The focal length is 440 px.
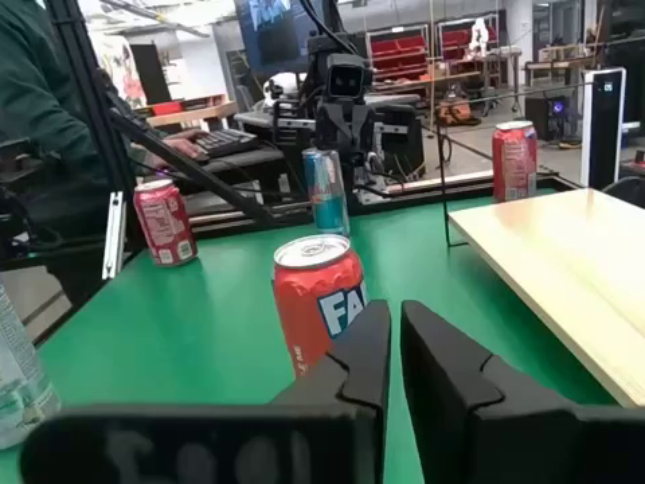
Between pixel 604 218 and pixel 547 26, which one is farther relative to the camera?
pixel 547 26

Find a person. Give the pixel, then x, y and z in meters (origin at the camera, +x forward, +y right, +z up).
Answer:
[14, 81], at (0.800, -0.537, 0.280)

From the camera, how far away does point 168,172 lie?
0.848 meters

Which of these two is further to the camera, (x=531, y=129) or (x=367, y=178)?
(x=367, y=178)

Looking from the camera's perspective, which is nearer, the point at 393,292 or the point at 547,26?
the point at 393,292

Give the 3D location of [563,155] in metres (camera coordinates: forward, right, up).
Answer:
(4.327, 2.499, 0.898)

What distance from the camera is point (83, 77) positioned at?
67.7 centimetres

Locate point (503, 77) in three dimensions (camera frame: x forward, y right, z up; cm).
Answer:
(461.8, 197.4, 179.7)

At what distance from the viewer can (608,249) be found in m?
0.392

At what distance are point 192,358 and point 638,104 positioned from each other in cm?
560.7

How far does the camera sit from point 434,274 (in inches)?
19.97

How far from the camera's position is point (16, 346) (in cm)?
35.0

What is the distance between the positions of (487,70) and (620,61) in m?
1.412

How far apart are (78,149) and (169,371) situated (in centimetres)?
56.8

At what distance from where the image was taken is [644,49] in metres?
4.283

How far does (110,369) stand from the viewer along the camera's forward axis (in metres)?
0.443

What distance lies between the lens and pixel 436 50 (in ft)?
14.975

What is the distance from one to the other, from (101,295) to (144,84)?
10.631ft
